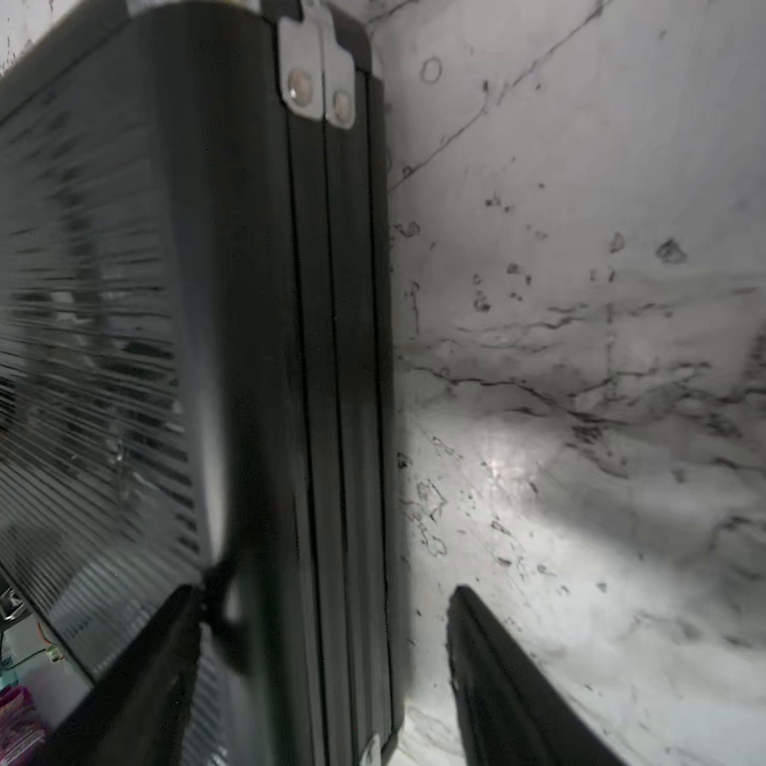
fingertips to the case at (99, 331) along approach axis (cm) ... 3.6
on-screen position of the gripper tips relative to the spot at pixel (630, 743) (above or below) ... above
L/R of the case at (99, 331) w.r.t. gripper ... left
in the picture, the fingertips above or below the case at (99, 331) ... below
